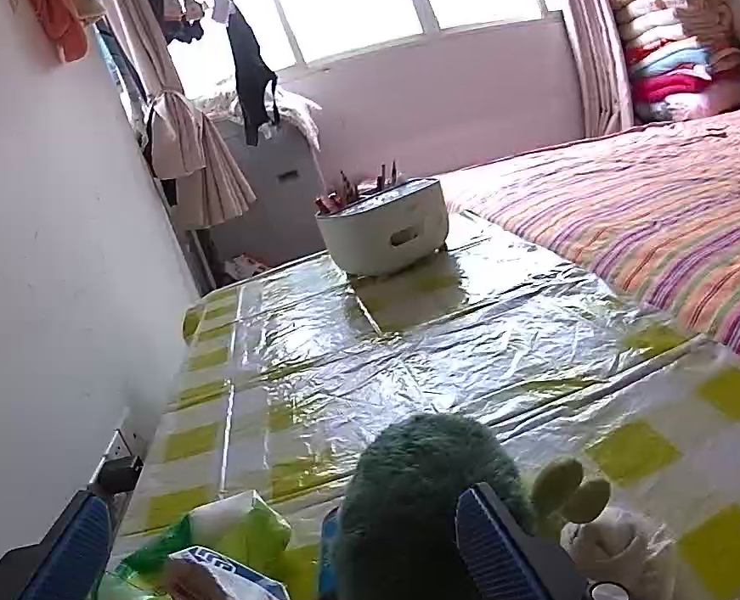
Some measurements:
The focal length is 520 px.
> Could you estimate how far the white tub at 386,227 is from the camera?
79.8 cm.
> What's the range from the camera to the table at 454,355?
52.8 cm.
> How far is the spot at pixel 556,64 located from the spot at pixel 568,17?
31.5 cm.
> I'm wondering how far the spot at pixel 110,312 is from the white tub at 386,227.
58.9 cm.
